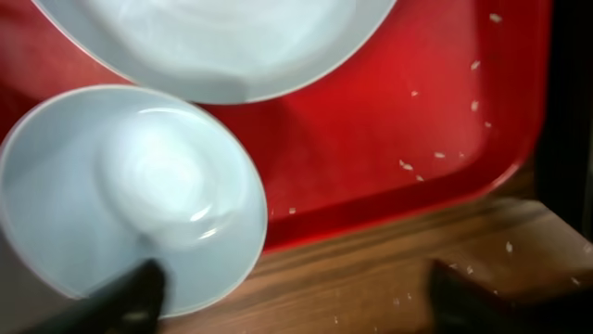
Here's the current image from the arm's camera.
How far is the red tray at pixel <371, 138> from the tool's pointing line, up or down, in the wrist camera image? Seen from the wrist camera, the red tray at pixel <371, 138> sits off the gripper axis vertically, at 0.7cm up.
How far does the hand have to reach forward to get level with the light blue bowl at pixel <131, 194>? To be level with the light blue bowl at pixel <131, 194>, the gripper must still advance 7.9cm.
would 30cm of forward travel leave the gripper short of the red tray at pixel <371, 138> No.
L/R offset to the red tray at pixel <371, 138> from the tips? The left/right gap between the gripper fingers and the red tray at pixel <371, 138> measures 4.6cm to the right.
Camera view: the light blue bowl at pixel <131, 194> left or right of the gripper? To center on the light blue bowl at pixel <131, 194>, the arm must translate left.
